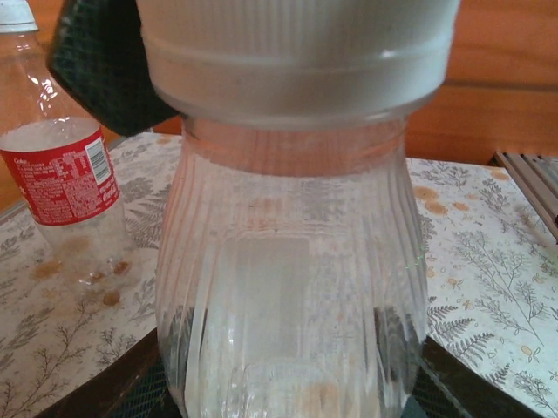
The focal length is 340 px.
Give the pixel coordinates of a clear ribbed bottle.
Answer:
(287, 287)

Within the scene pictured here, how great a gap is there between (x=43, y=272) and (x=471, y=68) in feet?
2.257

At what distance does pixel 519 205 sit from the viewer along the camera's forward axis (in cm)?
49.2

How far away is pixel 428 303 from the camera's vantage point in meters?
0.340

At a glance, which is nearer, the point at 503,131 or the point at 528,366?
the point at 528,366

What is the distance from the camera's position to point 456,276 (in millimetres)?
371

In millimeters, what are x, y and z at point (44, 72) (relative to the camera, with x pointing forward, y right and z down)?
(233, -163, -94)

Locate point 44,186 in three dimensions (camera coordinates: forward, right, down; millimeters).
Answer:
(247, -173, -16)

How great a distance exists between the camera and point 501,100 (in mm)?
586

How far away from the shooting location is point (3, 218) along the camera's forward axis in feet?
1.494

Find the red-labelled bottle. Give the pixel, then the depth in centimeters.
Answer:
(65, 183), 25.1 centimeters

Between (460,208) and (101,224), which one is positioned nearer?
(101,224)

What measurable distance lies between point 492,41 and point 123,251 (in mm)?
623

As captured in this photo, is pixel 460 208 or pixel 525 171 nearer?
pixel 460 208

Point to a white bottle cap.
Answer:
(296, 61)

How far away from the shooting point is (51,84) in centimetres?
23.6

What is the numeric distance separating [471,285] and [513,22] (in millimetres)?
437

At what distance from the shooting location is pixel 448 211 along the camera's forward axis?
47.7 centimetres

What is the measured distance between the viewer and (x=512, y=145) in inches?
24.60

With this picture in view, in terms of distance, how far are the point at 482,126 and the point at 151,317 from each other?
2.055 ft
